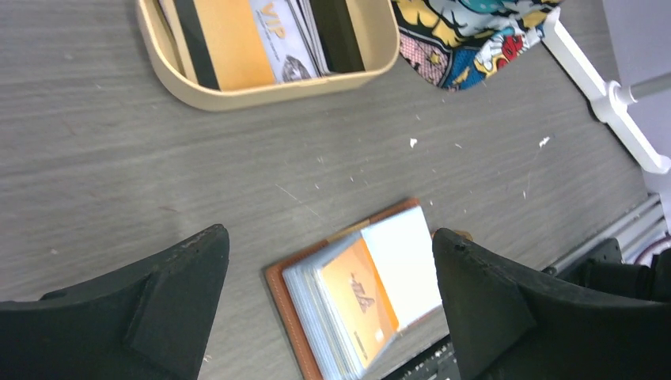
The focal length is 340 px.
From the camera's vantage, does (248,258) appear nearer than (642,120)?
Yes

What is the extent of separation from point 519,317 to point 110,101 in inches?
9.68

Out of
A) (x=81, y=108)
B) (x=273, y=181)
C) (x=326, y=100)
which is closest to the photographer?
(x=81, y=108)

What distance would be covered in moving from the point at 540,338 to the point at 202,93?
203 mm

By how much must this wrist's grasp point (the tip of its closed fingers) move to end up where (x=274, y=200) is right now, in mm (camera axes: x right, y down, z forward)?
(-44, -11, 113)

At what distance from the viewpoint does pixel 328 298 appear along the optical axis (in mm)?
244

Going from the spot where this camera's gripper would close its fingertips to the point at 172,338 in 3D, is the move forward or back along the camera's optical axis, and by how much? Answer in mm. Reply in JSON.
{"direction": "back", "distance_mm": 53}

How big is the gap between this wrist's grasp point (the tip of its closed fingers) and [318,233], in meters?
0.129

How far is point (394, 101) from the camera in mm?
330

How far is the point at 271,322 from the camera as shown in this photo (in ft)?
0.825

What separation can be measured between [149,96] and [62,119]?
0.165 feet

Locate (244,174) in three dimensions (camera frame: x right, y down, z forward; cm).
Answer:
(-6.7, -1.3, 25.3)

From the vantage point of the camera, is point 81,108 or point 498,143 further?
point 498,143

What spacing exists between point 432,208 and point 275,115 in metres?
0.178

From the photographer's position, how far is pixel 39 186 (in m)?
0.194

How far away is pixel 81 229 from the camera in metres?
0.201

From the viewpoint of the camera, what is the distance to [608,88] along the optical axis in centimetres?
50.1

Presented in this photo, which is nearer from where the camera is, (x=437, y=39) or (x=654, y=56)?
(x=437, y=39)

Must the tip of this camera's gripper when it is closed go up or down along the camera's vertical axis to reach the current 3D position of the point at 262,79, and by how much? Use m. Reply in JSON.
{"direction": "up", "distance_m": 0.096}

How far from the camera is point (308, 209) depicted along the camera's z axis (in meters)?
0.275

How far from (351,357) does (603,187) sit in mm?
501

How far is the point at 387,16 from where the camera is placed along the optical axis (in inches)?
11.35

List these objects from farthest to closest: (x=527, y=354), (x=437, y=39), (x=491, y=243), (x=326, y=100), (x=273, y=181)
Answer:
(x=491, y=243)
(x=437, y=39)
(x=326, y=100)
(x=273, y=181)
(x=527, y=354)

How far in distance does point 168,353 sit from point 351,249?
18.3cm

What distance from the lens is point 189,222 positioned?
23.1 cm

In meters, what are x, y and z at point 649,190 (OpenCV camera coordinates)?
(0.562, -0.003, 0.605)

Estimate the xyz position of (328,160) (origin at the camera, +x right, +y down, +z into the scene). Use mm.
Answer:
(-5, -27, 289)
